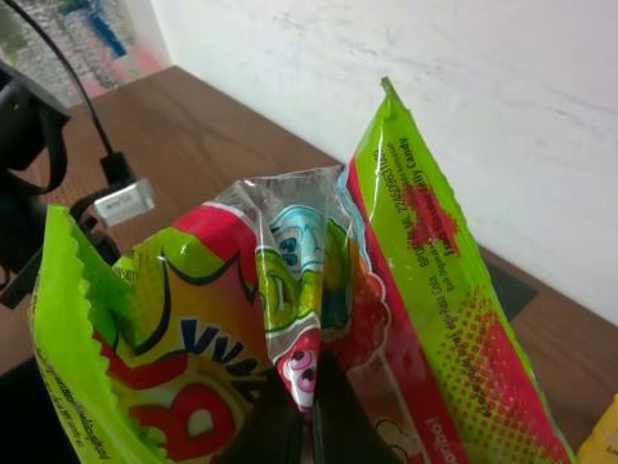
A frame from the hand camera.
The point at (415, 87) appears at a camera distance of forty-four centimetres.
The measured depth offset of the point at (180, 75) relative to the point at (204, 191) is thirty-two centimetres.
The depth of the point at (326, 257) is ten centimetres.
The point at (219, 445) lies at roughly ten centimetres from the camera.
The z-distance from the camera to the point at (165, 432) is nine centimetres.
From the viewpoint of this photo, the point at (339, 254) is ten centimetres away.
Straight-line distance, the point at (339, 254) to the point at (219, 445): five centimetres.
